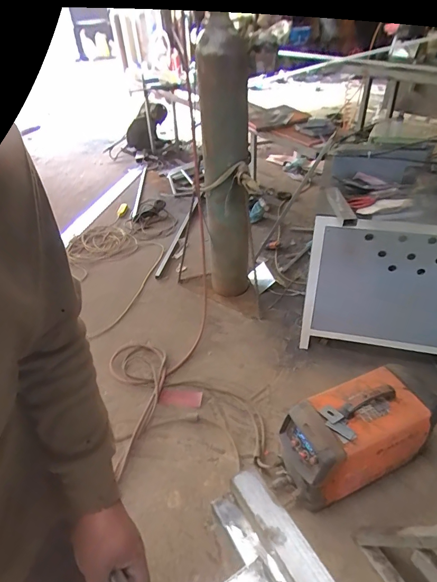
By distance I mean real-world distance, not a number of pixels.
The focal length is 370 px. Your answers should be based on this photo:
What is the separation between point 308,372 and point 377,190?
34.32 inches

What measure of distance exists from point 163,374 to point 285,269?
3.940ft

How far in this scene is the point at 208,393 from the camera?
1.69m

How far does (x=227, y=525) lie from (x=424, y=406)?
35.17 inches

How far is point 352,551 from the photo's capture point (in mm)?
1132

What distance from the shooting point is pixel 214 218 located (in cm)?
196.0

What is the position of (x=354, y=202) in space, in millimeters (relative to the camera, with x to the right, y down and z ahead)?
(544, -353, 1500)

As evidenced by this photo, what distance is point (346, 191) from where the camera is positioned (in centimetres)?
155.6

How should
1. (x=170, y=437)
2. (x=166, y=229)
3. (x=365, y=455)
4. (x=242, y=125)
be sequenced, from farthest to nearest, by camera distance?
(x=166, y=229), (x=242, y=125), (x=170, y=437), (x=365, y=455)

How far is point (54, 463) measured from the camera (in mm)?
431

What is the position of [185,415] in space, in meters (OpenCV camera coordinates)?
(-0.143, 0.546, 1.625)

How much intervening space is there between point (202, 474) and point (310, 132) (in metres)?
1.81

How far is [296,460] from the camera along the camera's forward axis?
3.942 feet

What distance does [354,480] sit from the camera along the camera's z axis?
3.983 ft

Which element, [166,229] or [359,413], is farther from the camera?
[166,229]

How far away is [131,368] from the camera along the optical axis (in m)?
1.84

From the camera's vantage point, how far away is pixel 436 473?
133.9 cm

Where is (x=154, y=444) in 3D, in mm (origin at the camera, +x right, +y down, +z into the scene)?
(-266, 636, 1533)

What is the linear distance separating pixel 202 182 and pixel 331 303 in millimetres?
873

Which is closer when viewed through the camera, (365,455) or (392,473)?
(365,455)

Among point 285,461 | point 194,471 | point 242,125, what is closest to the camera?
point 285,461

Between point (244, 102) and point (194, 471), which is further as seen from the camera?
point (244, 102)

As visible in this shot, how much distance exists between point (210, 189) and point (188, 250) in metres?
0.56
